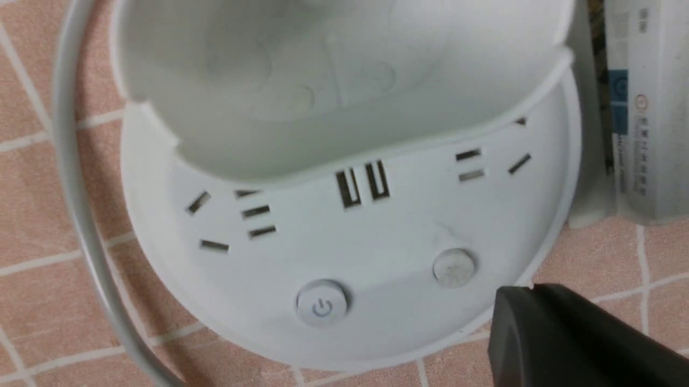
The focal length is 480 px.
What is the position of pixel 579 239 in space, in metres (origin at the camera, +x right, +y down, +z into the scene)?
(0.091, 0.016, 0.191)

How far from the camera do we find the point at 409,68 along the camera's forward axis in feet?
0.44

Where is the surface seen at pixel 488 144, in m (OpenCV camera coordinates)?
(0.042, -0.016, 0.143)

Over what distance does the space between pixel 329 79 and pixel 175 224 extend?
6.0cm

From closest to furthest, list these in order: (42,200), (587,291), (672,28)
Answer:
(672,28), (42,200), (587,291)

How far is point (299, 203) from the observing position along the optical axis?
14.1 centimetres

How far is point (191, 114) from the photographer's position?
9.7cm

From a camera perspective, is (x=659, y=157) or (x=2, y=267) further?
(x=2, y=267)

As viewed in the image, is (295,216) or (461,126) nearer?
(461,126)

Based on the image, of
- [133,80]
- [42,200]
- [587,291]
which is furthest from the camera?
[587,291]

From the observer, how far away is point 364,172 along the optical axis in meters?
0.14

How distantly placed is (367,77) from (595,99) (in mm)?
80

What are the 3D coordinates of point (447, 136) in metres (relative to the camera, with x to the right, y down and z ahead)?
(0.017, -0.011, 0.082)

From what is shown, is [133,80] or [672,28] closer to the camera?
[133,80]

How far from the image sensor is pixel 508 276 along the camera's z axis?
16.0 cm

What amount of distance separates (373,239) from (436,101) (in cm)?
5.1

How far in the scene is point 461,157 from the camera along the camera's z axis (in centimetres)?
14.3

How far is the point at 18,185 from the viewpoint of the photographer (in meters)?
0.16

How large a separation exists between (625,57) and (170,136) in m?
0.13

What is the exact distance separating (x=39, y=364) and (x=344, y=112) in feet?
0.49

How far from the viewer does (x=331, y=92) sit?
0.440 feet

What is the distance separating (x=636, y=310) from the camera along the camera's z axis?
204 millimetres
